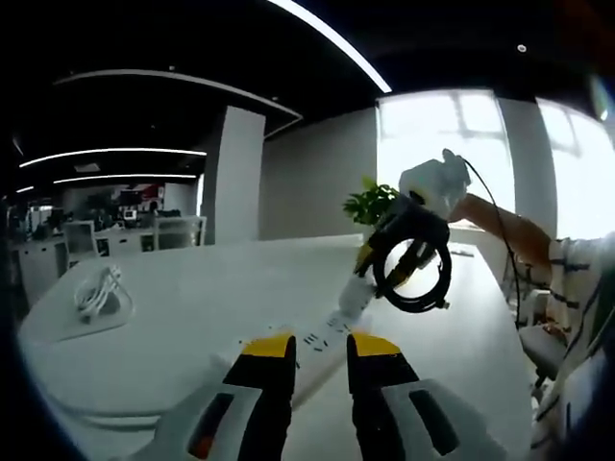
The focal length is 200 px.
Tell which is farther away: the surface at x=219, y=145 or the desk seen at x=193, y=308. the surface at x=219, y=145
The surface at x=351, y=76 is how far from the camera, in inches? around 75.3 in
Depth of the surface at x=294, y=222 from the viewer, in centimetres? around 327.2 cm
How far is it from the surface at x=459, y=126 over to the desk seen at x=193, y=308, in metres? around 2.639 m
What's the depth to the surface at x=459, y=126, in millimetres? around 1591 mm
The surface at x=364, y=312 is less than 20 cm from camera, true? no
